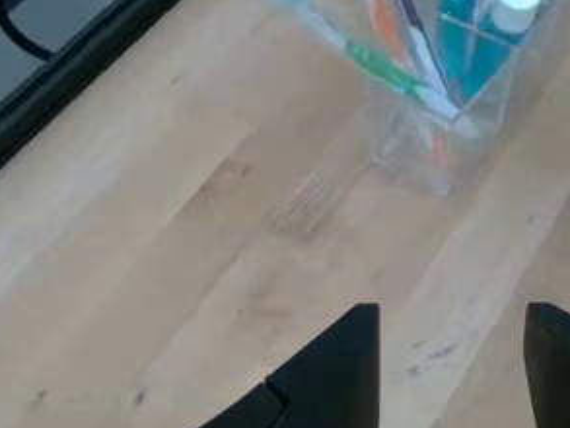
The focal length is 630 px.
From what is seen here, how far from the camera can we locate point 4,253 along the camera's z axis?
0.388m

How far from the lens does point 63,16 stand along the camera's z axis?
5.282 ft

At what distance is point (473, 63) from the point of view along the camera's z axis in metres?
0.318

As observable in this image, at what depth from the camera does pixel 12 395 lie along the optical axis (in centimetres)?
34.9

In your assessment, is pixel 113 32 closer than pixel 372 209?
No

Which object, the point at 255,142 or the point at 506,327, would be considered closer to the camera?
the point at 506,327

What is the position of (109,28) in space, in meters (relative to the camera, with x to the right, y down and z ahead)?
(-0.111, -0.121, 0.433)

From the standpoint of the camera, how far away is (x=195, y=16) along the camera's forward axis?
0.452m

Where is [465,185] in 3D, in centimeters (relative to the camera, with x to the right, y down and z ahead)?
(10.8, -1.7, 36.3)

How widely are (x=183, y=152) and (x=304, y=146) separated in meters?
0.074

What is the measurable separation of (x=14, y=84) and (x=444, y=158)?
55.10 inches

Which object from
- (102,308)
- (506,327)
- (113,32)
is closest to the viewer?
(506,327)

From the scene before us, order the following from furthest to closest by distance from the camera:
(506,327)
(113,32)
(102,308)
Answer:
(113,32)
(102,308)
(506,327)

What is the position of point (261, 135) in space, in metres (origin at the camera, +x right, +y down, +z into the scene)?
(-0.013, -0.049, 0.400)

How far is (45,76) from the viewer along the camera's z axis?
424 millimetres

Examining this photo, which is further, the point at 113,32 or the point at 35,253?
the point at 113,32

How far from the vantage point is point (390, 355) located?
0.325 m

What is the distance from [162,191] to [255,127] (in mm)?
69

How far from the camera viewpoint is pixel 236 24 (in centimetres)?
44.4

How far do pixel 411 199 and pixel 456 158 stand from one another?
39 mm

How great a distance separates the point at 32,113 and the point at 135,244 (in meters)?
0.110

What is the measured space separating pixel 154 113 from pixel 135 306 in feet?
0.419

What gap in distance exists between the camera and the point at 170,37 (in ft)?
1.463
